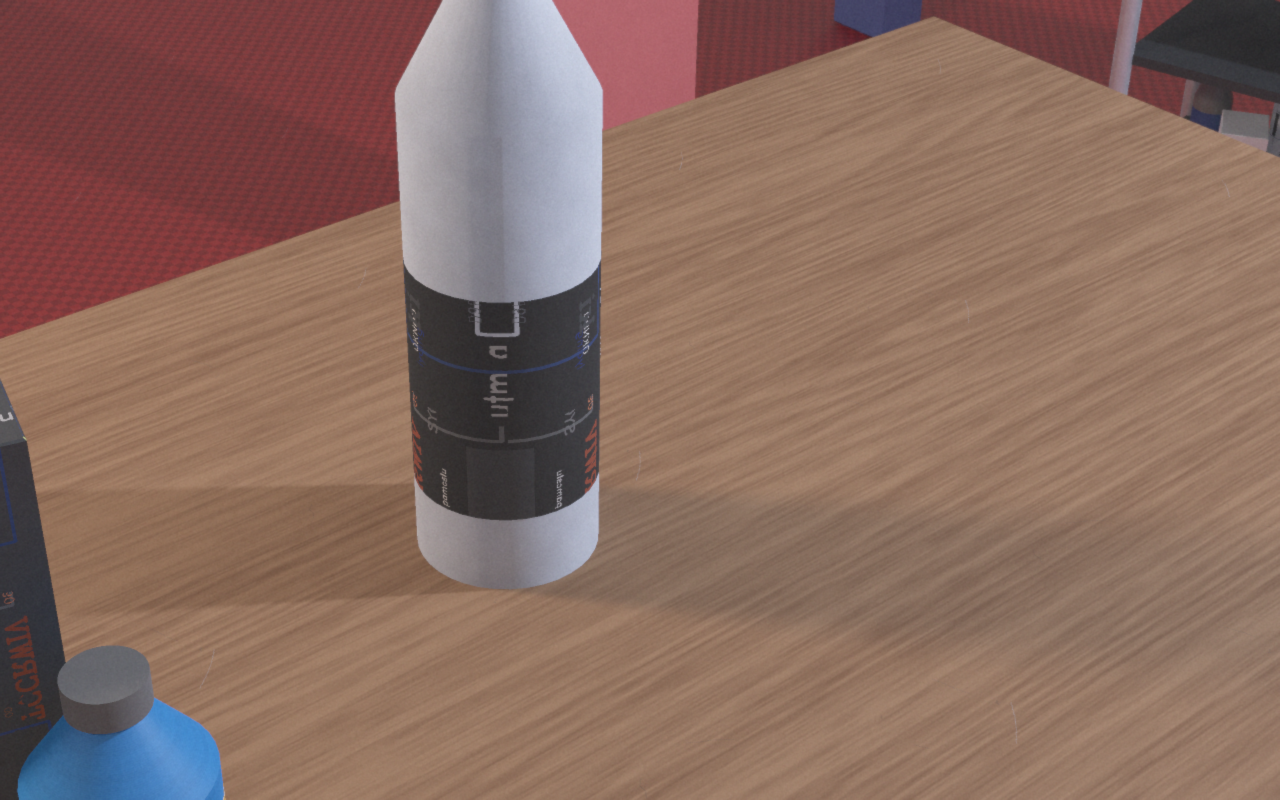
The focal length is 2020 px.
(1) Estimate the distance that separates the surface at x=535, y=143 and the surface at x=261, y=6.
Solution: 2525 millimetres
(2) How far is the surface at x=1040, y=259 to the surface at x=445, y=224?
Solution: 499 millimetres
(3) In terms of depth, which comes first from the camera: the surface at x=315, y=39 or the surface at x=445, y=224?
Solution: the surface at x=445, y=224
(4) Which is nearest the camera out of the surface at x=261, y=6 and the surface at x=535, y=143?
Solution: the surface at x=535, y=143
